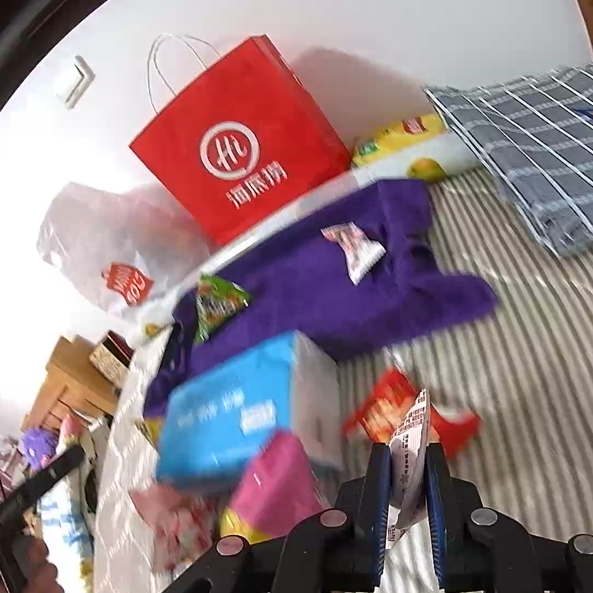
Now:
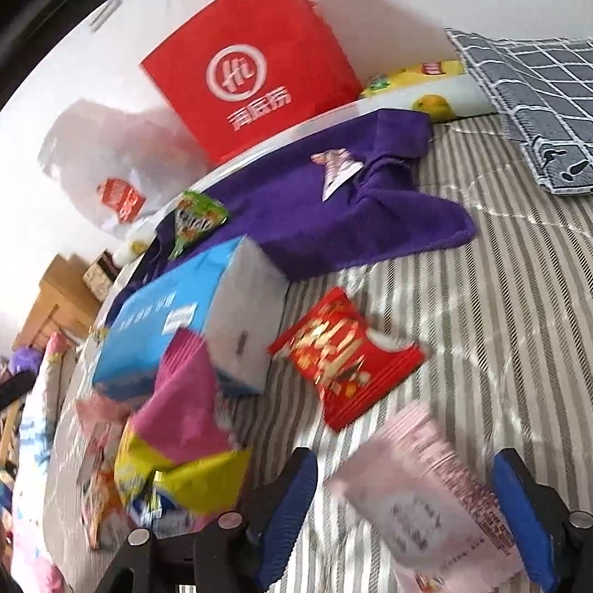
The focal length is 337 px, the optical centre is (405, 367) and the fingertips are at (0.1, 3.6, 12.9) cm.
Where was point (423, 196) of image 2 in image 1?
[450, 276]
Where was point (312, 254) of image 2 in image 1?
[357, 338]
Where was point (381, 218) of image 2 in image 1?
[418, 302]
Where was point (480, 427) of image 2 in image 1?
[535, 468]
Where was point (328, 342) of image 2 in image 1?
[398, 419]
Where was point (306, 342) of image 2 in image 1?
[378, 421]
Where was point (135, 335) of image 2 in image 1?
[206, 432]
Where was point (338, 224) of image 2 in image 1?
[382, 313]
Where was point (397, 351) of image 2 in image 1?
[460, 420]
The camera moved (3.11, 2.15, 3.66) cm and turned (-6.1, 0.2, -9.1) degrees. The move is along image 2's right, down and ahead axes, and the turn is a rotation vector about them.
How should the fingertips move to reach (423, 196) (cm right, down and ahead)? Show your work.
Same point in image 1: (450, 276)
Lens distortion: too large to triangulate
Estimated depth: about 18.5 cm
Right of the camera: about 1.1 cm
Down from the camera: about -10.4 cm
From the fingertips = (right, down, depth) - fingertips = (1.1, -10.4, 18.5) - (0.1, 3.6, 12.9) = (1.0, -14.0, 5.6) cm
Between the fingers? no
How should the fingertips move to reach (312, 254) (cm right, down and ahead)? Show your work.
Same point in image 1: (357, 338)
Lens distortion: too large to triangulate
Estimated depth: about 19.9 cm
Right of the camera: about -5.9 cm
Down from the camera: about -7.2 cm
From the fingertips = (right, down, depth) - fingertips = (-5.9, -7.2, 19.9) - (0.1, 3.6, 12.9) = (-6.0, -10.8, 7.0) cm
Between the fingers? no
